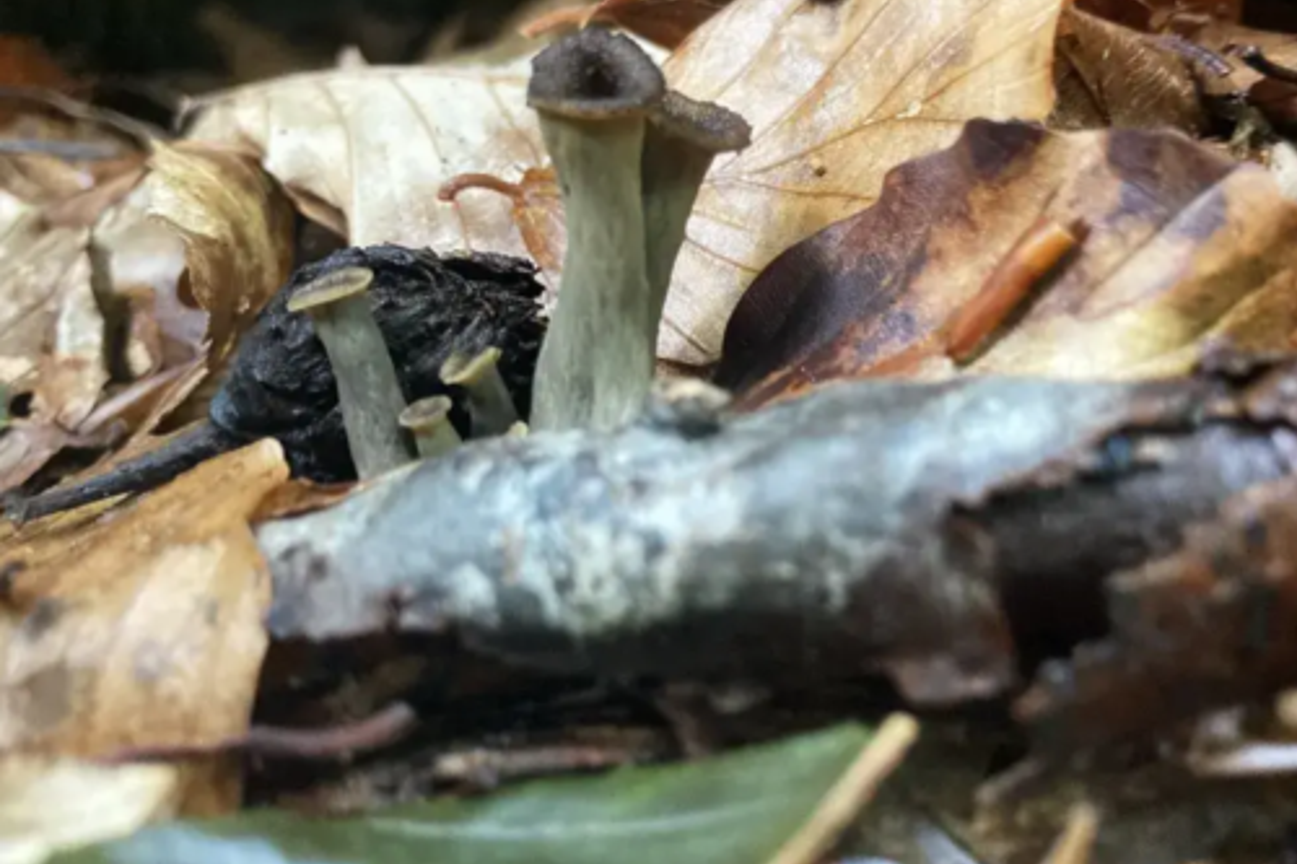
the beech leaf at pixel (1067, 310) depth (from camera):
15.9 centimeters
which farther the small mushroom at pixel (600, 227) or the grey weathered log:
the small mushroom
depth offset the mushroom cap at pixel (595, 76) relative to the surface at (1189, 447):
2.2 centimeters
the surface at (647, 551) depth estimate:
14.5 centimeters
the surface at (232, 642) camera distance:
15.2 centimeters
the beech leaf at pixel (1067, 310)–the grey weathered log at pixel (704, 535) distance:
3.8 centimeters
